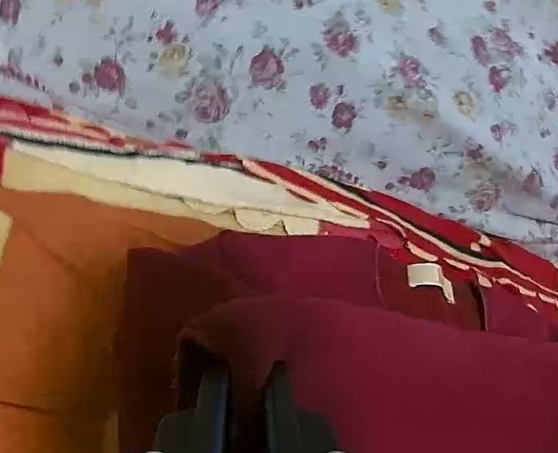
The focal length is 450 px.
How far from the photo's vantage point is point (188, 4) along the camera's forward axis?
28.5 cm

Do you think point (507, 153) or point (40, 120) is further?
point (507, 153)

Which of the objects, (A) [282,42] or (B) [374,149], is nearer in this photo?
(A) [282,42]

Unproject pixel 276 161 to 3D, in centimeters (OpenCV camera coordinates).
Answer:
(-0.2, -5.0, 34.7)

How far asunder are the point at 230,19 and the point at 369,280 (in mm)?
203

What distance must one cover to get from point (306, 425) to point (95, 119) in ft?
0.947

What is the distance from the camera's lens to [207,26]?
0.961ft

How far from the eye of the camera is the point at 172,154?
1.041 ft

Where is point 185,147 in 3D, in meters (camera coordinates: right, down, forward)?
(-0.069, -0.059, 0.329)

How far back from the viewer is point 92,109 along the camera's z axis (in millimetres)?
305

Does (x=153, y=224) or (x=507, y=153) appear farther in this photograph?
(x=507, y=153)

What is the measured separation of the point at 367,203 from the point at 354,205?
0.044ft

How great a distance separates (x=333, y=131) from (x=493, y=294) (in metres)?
0.185

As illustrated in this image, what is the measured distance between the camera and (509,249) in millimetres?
408

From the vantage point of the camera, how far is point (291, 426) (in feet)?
0.289

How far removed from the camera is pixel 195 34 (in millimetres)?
293

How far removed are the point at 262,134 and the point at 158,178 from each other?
0.283 ft

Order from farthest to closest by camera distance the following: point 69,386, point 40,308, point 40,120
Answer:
point 40,120 → point 40,308 → point 69,386

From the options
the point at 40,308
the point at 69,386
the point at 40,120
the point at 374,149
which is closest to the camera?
the point at 69,386

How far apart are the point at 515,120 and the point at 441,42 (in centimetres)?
10.2

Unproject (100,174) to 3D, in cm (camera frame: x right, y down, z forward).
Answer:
(-11.9, -3.6, 28.5)

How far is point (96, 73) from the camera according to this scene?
292mm

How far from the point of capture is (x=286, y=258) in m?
0.269
